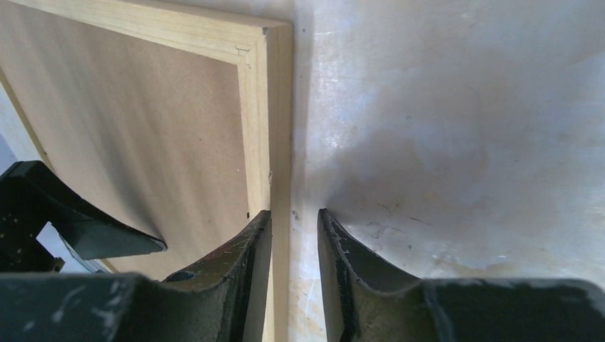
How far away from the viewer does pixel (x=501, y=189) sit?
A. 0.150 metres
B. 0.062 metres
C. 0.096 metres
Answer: C. 0.096 metres
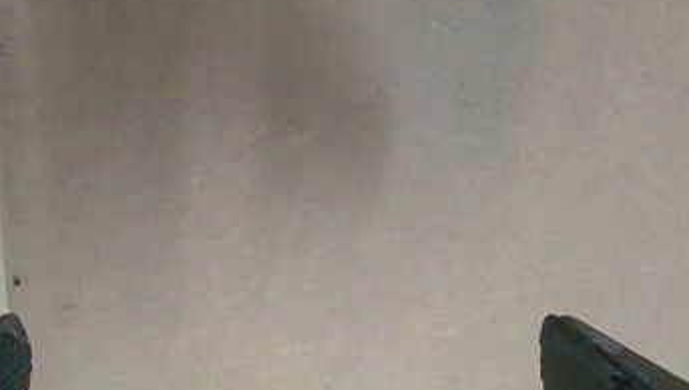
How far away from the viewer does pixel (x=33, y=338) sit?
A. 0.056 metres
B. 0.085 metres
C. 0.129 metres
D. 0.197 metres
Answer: D. 0.197 metres
